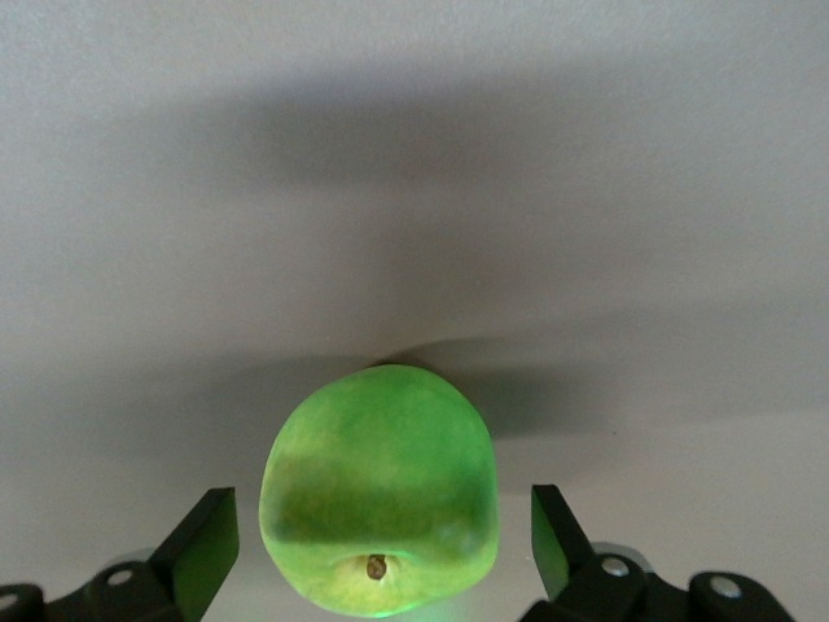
### fingers to the apple how far
The straight-line distance between the gripper tips and the apple is 0.025 m.

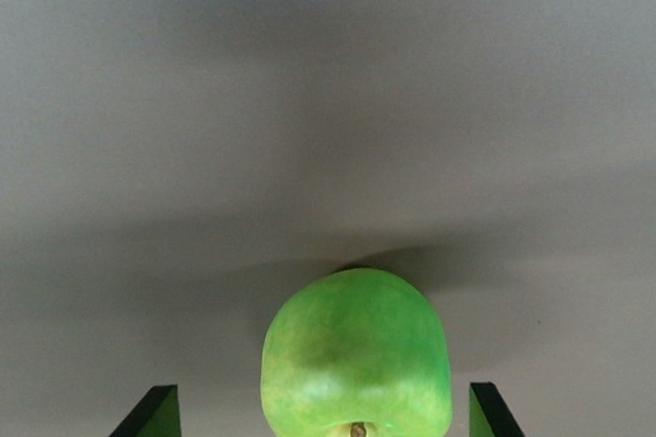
### fingers to the apple how far
The straight-line distance between the gripper tips and the apple is 0.017 m.

